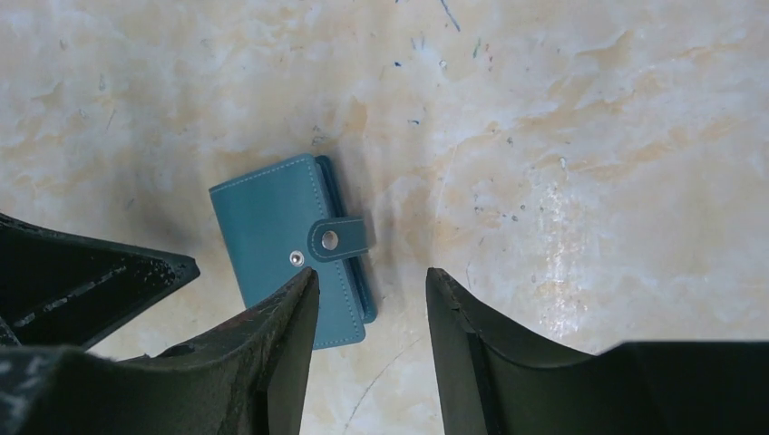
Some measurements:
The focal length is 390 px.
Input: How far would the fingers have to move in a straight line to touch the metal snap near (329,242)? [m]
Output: Something like 0.053 m.
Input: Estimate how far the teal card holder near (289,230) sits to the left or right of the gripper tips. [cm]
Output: Around 4.8 cm to the left.
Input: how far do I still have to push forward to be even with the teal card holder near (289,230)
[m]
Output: Approx. 0.055 m.
